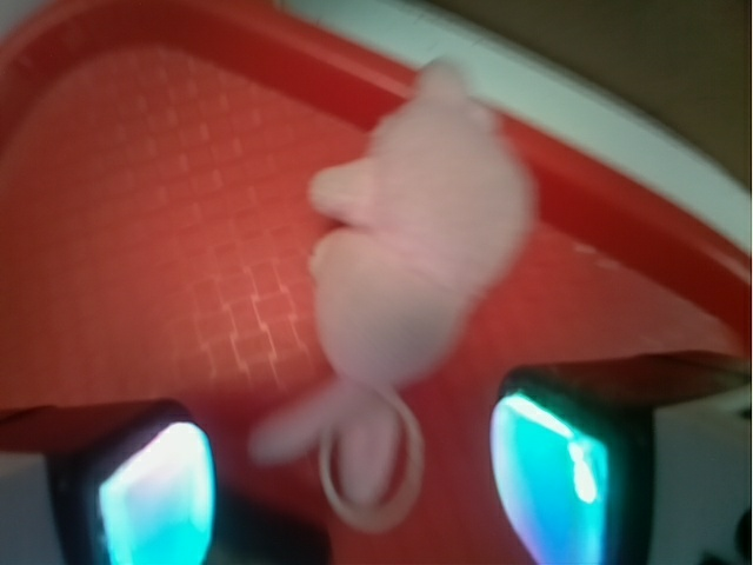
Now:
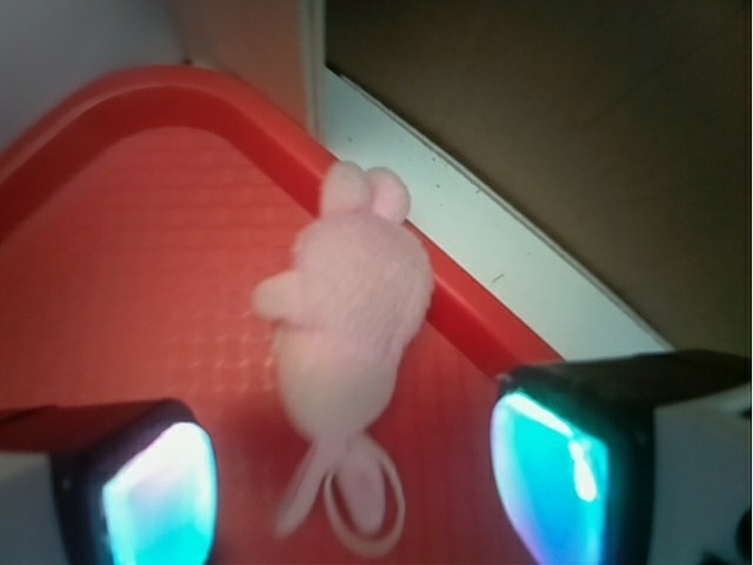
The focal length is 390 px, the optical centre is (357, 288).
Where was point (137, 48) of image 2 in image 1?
out of view
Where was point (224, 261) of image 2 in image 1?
[221, 185]
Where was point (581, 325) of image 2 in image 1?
[625, 156]
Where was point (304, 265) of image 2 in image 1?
moved
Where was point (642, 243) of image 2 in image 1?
[672, 42]
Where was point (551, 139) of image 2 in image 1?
out of view
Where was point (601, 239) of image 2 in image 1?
[627, 53]
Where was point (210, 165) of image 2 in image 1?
[168, 84]
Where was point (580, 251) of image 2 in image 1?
[604, 77]
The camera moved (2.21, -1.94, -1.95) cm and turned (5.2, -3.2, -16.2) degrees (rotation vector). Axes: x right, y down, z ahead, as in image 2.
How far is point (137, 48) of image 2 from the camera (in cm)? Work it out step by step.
In image 1: out of view, so can't triangulate
Depth by eye ≈ 14.2 cm
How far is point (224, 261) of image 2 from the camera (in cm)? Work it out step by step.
In image 1: (221, 185)
Lens distortion: small
Corrected for the turn = (221, 185) rotated by (-5.2, 3.2, 16.2) degrees = (275, 194)
Disparity in y = 194 - 261 = -67 px
Pixels from centre = 194 - 288 = -94 px
Depth = (focal length · move down - pixels from centre · move ahead) / disparity = (390 · (-1.94) - (-94) · (-1.95)) / (-67) = (-756.6 - 183.3) / (-67) = -939.9 / (-67) = 14.0 cm
